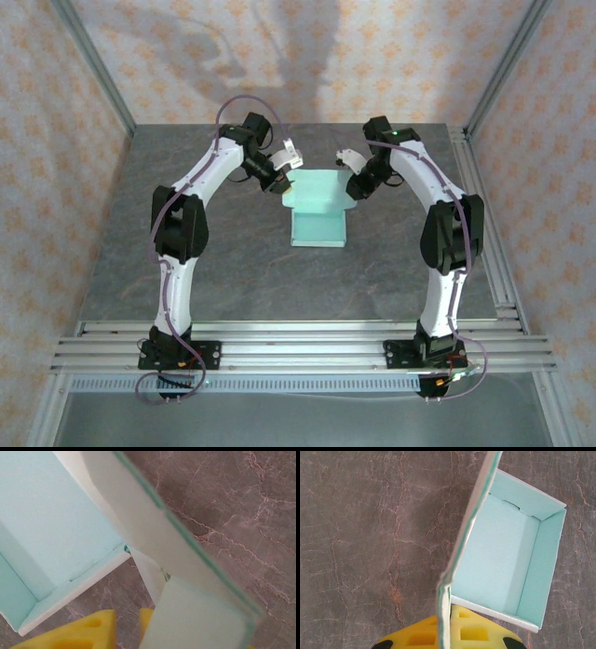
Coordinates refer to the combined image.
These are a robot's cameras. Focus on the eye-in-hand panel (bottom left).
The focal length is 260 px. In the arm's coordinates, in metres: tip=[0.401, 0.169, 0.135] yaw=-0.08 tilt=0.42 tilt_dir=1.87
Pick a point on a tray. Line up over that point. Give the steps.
Tray: pixel (23, 492)
Spot straight below the gripper: (150, 557)
Offset right in the picture ≈ -0.103 m
Offset up in the picture ≈ 0.052 m
Picture right, in the arm's axes = (cos(yaw), sin(yaw)) = (cos(-0.08), sin(-0.08)) = (0.997, -0.080)
Picture up, in the arm's axes = (-sin(yaw), cos(yaw)) = (0.080, 0.997)
Move = offset right × picture right + offset up × picture up = -0.103 × (0.997, -0.080) + 0.052 × (0.080, 0.997) = (-0.099, 0.060) m
Target = tip + move = (0.401, 0.169) + (-0.099, 0.060) = (0.302, 0.229) m
Distance to move = √((-0.099)² + 0.060²) = 0.116 m
Lined up to begin with (within 0.02 m)? 0.116 ≥ 0.02, so no
